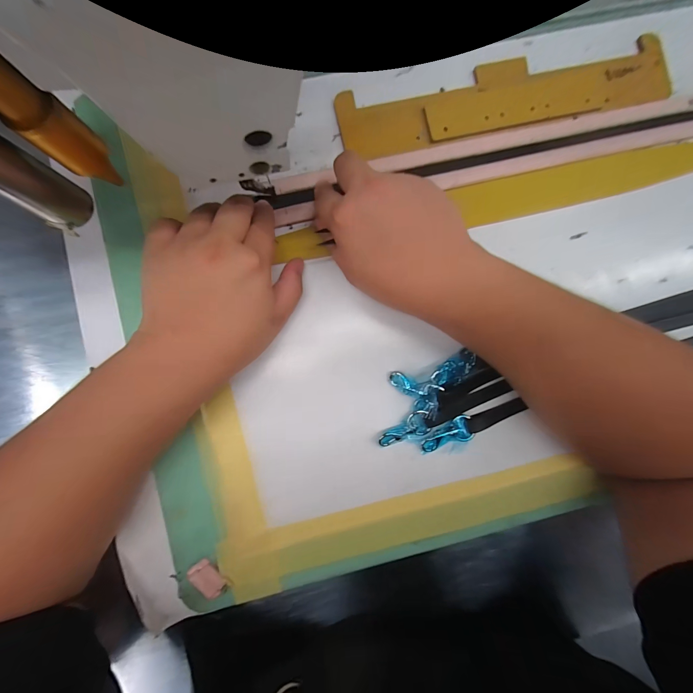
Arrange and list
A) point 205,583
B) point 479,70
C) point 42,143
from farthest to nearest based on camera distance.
point 479,70
point 205,583
point 42,143

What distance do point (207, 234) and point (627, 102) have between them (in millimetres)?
407

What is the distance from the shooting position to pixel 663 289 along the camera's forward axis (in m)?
0.282

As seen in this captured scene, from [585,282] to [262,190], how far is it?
1.013ft

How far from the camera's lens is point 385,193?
0.628 feet

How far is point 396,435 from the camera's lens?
25.6cm

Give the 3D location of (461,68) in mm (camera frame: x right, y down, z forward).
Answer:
(109, -262, 277)

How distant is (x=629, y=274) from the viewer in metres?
0.280

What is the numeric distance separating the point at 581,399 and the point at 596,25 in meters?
0.368

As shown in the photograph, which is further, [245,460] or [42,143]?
[245,460]

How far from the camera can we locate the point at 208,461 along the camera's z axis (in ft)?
0.841

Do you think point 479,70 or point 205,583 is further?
point 479,70

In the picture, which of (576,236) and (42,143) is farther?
(576,236)

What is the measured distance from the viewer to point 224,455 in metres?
0.260

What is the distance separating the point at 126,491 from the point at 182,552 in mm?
77

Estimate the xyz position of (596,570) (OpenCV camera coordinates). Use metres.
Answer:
(0.258, 0.231, 0.303)

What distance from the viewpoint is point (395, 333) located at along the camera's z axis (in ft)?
0.876

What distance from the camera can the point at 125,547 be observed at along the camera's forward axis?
245 mm

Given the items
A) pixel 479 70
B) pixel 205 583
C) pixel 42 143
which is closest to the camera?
pixel 42 143

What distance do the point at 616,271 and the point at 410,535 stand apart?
31.5 centimetres

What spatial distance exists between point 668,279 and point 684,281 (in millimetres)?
16

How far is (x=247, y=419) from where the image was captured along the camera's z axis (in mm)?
262

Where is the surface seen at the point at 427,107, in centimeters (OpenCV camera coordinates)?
(7.5, -22.1, 27.1)
